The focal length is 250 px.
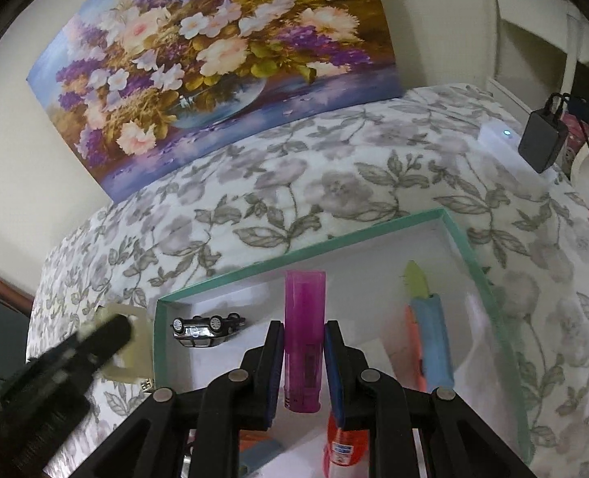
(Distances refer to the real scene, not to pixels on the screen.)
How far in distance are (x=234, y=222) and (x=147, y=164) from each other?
263mm

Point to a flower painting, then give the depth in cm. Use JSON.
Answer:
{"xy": [215, 65], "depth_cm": 29.1}

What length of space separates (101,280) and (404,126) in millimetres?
535

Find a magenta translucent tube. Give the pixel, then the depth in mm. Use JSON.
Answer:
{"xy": [304, 333], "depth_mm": 114}

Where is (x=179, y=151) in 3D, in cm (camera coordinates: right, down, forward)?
(-20.1, -15.8, 38.9)

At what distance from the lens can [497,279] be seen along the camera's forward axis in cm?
16.8

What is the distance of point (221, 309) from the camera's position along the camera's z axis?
0.232 metres

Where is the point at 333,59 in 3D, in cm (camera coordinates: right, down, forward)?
(5.5, -26.8, 29.8)

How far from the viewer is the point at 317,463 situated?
13.5cm

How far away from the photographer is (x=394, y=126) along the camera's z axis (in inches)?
11.93

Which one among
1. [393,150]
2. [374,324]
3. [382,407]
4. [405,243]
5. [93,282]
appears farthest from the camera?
[93,282]

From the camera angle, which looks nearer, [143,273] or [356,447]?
[356,447]

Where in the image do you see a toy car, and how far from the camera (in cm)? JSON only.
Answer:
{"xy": [207, 328], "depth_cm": 19.3}

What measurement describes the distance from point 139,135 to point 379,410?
0.481 metres

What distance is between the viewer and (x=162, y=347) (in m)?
0.211

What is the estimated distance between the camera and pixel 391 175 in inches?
10.23

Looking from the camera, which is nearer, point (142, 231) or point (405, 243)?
point (405, 243)

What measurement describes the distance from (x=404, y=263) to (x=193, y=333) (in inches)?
7.71

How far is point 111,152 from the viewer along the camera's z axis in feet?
1.187

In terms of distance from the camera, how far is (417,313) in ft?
0.483
